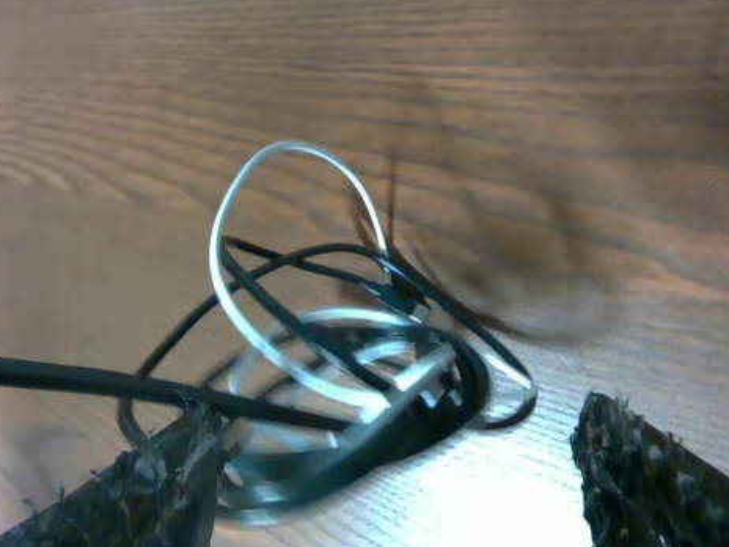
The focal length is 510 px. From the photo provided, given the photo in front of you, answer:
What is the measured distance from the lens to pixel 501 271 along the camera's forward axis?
0.753ft

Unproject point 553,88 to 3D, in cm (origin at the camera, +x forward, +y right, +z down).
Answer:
(21.9, 8.3, -8.1)

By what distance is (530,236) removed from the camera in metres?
0.22

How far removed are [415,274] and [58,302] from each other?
1.048ft

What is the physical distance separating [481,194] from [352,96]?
0.306 feet

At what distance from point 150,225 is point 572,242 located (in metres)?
0.28

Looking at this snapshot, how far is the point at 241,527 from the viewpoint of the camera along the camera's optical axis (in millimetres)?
309

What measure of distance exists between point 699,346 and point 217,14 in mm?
331

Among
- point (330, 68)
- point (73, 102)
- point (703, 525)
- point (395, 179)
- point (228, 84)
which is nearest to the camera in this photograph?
point (703, 525)

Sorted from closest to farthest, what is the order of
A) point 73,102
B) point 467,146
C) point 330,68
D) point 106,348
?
point 467,146
point 330,68
point 106,348
point 73,102

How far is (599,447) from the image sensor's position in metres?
0.09

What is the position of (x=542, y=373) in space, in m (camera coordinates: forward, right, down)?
(0.219, 0.078, 0.043)

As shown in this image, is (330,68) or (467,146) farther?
(330,68)

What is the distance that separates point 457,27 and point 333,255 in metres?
0.13

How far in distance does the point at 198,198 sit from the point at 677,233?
0.27m

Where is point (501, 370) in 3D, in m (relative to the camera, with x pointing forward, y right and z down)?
(0.228, 0.062, 0.044)

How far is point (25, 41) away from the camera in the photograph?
461mm

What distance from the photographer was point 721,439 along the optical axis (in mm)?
184

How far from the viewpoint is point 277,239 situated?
300mm

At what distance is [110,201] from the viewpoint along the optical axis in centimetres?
38.7

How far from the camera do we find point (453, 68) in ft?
0.80

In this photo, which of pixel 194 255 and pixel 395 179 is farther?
pixel 194 255

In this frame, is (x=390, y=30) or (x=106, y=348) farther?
(x=106, y=348)
